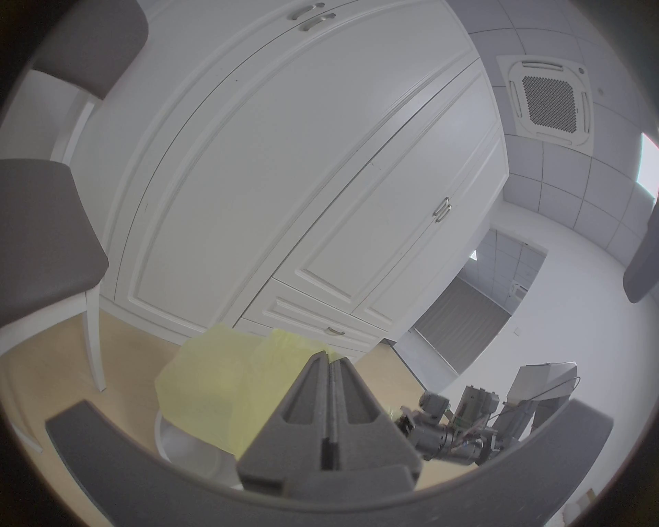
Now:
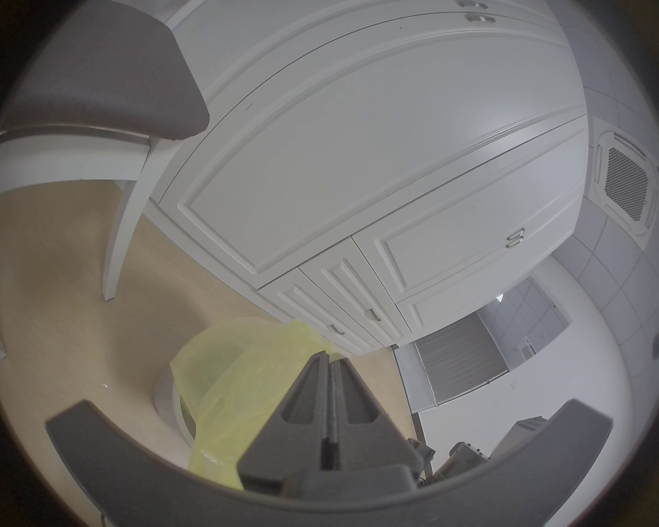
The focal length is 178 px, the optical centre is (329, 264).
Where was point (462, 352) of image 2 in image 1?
[463, 319]
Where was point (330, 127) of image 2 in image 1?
[210, 198]
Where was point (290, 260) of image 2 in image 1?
[233, 312]
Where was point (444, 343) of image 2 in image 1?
[442, 318]
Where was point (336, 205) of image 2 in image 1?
[246, 256]
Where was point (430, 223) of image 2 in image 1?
[340, 236]
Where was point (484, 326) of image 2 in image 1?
[472, 287]
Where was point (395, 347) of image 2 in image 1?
[392, 343]
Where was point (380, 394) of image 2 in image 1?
[389, 394]
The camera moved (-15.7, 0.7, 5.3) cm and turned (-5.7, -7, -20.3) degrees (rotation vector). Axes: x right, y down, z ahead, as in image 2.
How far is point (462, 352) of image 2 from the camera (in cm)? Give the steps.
In image 1: (463, 319)
Lens distortion: too large to triangulate
Depth by eye ≈ 465.0 cm
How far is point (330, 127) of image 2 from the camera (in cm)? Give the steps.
In image 1: (210, 198)
Lens distortion: too large to triangulate
Depth by eye ≈ 30.0 cm
